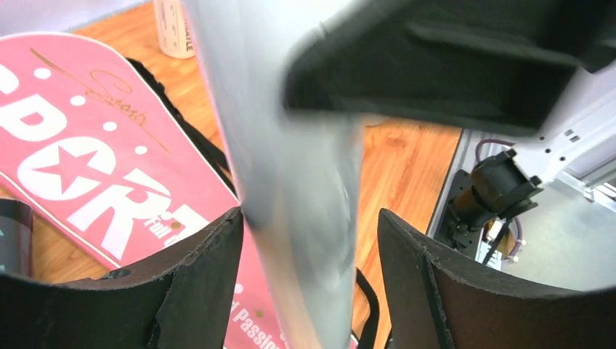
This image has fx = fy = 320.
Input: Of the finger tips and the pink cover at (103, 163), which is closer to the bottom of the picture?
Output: the finger tips
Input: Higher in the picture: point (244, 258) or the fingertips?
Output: the fingertips
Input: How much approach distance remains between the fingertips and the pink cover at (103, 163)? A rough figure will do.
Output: ~20 cm
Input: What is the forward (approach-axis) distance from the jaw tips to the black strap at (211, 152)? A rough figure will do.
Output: ~25 cm
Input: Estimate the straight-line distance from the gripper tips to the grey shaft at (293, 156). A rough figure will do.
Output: ~5 cm
